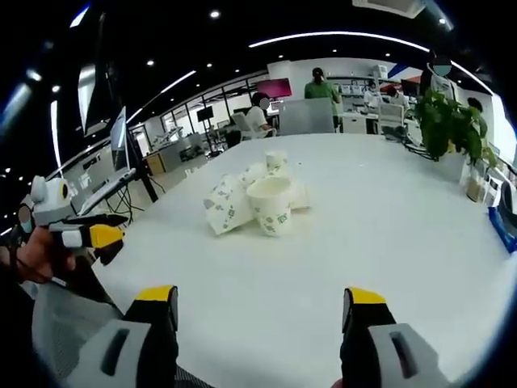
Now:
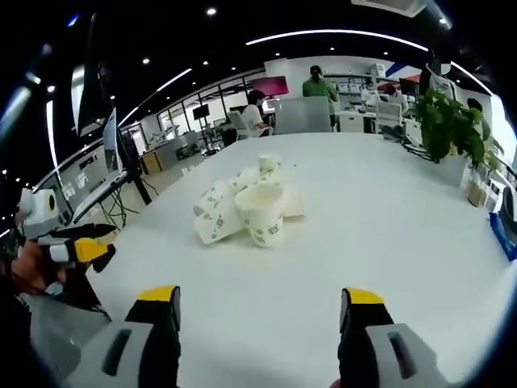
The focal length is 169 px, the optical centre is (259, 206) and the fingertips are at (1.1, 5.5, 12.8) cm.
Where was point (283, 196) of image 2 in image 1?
[291, 187]
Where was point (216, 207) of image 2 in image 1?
[227, 199]
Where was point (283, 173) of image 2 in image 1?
[289, 169]
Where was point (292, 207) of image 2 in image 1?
[299, 199]
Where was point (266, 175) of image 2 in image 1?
[273, 170]
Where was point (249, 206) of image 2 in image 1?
[260, 195]
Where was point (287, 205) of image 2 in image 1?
[295, 198]
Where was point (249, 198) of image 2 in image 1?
[259, 188]
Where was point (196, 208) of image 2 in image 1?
[207, 201]
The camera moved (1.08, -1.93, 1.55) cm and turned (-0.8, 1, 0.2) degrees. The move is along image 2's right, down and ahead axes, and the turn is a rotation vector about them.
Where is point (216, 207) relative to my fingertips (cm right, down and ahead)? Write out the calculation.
Same point in image 1: (227, 199)
Lens distortion: too large to triangulate
Depth ≈ 28.6 cm
Right of the camera ≈ -7.5 cm
Down from the camera ≈ 0.1 cm
From the fingertips = (right, down, depth) - fingertips = (-7.5, 0.1, 28.6) - (1.1, 5.5, 12.8) = (-8.6, -5.4, 15.8) cm
If I closed now, would that point be between the fingertips? no
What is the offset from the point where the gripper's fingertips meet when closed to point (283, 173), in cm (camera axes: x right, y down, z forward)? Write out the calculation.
Same point in image 1: (289, 169)
Lens distortion: small
Corrected for the turn = (289, 169) rotated by (0.8, -1, -0.2) degrees = (286, 167)
Disparity in y = 167 - 173 = -6 px, too small to triangulate
Depth ≈ 34.6 cm
Right of the camera ≈ 4.9 cm
Down from the camera ≈ -7.0 cm
From the fingertips = (right, down, depth) - fingertips = (4.9, -7.0, 34.6) - (1.1, 5.5, 12.8) = (3.8, -12.5, 21.8) cm
If I closed now, would that point be between the fingertips? no
